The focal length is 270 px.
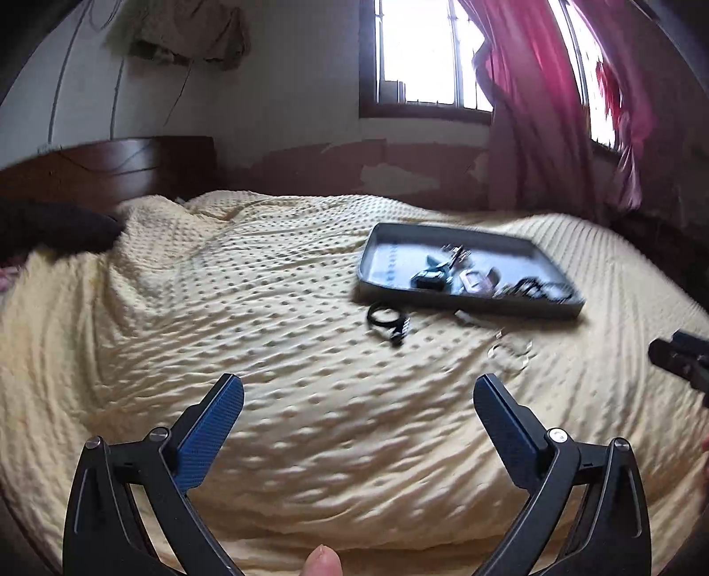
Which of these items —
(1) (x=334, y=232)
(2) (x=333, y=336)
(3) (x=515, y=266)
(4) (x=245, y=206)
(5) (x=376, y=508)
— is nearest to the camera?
(5) (x=376, y=508)

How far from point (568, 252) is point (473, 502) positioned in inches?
22.87

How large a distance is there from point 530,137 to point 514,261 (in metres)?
0.946

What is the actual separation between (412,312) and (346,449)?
191 mm

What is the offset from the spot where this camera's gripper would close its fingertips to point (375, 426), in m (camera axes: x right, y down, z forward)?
(0.015, 0.062, 0.060)

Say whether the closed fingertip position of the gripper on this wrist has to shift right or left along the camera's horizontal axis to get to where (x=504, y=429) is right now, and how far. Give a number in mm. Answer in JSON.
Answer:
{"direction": "right", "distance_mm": 52}

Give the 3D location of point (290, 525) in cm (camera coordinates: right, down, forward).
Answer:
(-4.7, 16.2, 13.9)

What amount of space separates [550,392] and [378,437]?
0.577 feet

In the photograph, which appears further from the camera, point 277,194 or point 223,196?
point 277,194

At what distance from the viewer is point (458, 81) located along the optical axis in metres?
0.987

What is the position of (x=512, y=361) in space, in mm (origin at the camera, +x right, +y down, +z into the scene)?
(168, 68, 253)

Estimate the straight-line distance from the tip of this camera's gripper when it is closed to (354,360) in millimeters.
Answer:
112

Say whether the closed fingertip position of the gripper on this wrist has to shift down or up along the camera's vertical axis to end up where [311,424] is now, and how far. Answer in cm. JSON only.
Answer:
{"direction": "down", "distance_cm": 5.8}

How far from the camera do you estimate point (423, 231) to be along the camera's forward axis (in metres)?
0.532

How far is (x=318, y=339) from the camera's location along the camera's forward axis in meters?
0.265

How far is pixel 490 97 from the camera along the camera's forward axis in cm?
91.8

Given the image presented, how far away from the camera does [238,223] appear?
0.574 meters

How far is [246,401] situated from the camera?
195 millimetres

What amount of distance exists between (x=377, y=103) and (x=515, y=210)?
815 millimetres

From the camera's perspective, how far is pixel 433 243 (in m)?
0.527

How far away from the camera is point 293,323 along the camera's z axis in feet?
0.923

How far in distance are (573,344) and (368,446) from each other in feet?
0.911

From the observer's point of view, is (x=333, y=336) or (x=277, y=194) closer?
(x=333, y=336)

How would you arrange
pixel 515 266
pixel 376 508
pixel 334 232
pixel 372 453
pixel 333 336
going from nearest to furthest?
pixel 376 508 < pixel 372 453 < pixel 333 336 < pixel 515 266 < pixel 334 232

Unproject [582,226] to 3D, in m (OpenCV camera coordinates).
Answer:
(0.672, -0.214, 0.578)

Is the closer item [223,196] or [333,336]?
[333,336]

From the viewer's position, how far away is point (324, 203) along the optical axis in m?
0.729
